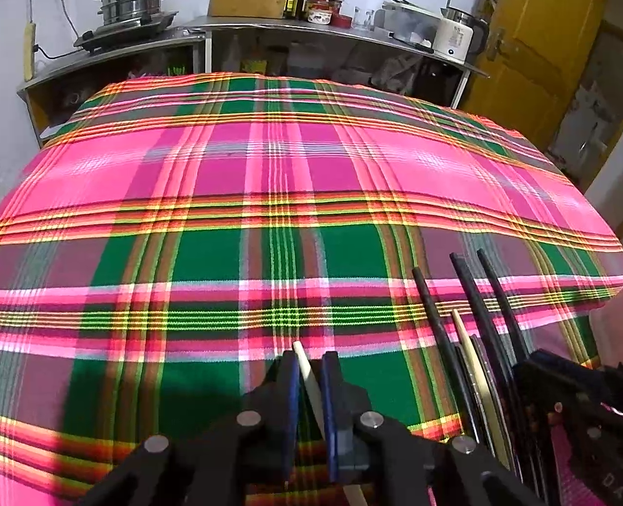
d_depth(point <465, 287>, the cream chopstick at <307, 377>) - 4.5 cm.
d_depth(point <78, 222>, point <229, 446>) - 9.0 cm.
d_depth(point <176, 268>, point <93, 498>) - 10.6 cm.
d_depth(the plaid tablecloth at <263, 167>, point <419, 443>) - 14.0 cm.
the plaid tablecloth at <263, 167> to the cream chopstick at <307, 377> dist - 14.4 cm.
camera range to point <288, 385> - 9.2 cm.
